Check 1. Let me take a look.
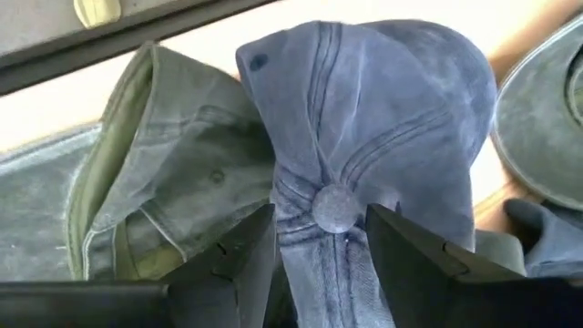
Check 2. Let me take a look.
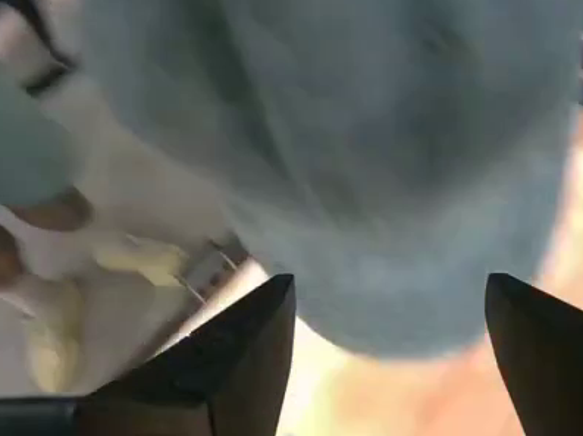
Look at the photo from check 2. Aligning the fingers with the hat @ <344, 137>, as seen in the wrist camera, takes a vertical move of 1.3 inches up.
